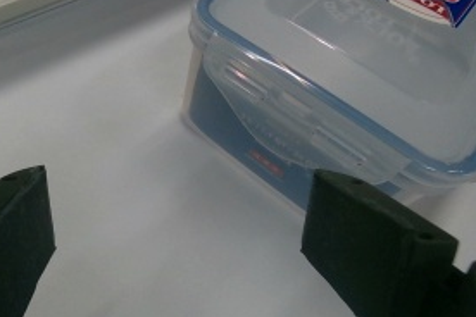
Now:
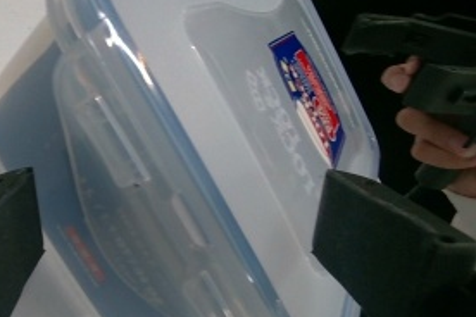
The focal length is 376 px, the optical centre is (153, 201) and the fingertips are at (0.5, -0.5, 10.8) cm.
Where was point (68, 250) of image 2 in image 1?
[255, 165]
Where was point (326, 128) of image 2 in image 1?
out of view
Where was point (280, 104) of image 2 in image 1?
[365, 7]
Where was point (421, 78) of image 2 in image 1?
out of view
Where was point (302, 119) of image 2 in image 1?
[398, 5]
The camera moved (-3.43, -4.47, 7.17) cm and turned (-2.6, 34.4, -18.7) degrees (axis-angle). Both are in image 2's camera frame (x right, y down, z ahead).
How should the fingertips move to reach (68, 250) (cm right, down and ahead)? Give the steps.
In image 1: (255, 165)
Lens distortion: small
With the camera's turn undone = (255, 165) rotated by (2.6, -34.4, 18.7) degrees = (36, 144)
Shift in y = 144 - 250 = -106 px
Pixels from centre = 144 - 201 = -57 px
Depth = (focal length * move down - pixels from centre * move ahead) / shift = (376 * (-4.47) - (-57) * 7.17) / (-106) = (-1680.72 - (-408.69)) / (-106) = -1272.03 / (-106) = 12.0 cm
Right of the camera = (x - centre x) * depth / focal length = (68 - 153) * 12.0 / 376 = -2.7 cm
Down from the camera = (y - centre y) * depth / focal length = (250 - 201) * 12.0 / 376 = 1.6 cm
Offset = (right, down, depth) - fingertips = (-2.7, 1.6, 12.0) - (0.5, -0.5, 10.8) = (-3.2, 2.1, 1.2) cm
Between the fingers? no
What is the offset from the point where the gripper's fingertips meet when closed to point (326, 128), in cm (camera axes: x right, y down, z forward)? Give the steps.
In image 1: out of view, so can't triangulate
Depth: about 14.4 cm
Right of the camera = (x - centre x) * depth / focal length = (326 - 153) * 14.4 / 376 = 6.6 cm
Down from the camera = (y - centre y) * depth / focal length = (128 - 201) * 14.4 / 376 = -2.8 cm
Offset = (right, down, depth) - fingertips = (6.6, -2.8, 14.4) - (0.5, -0.5, 10.8) = (6.1, -2.3, 3.6) cm
Between the fingers? no
